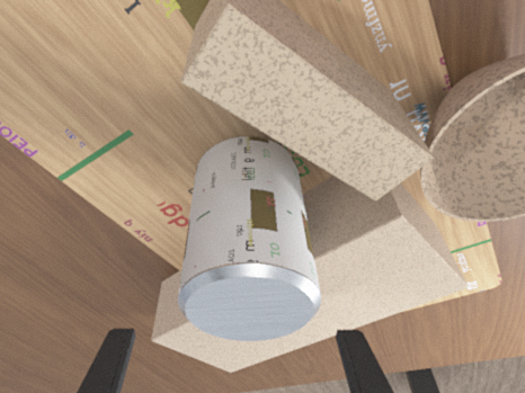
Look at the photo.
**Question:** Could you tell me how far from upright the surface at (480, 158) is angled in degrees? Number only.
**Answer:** 34

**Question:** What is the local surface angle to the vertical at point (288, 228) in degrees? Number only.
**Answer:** 0

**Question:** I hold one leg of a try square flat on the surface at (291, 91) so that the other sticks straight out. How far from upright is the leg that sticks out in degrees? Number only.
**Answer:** 0

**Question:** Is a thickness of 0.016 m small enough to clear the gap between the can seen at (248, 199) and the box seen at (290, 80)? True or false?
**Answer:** True.

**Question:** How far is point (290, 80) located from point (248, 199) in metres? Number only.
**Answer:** 0.070

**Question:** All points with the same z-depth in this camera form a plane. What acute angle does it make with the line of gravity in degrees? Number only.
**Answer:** 47

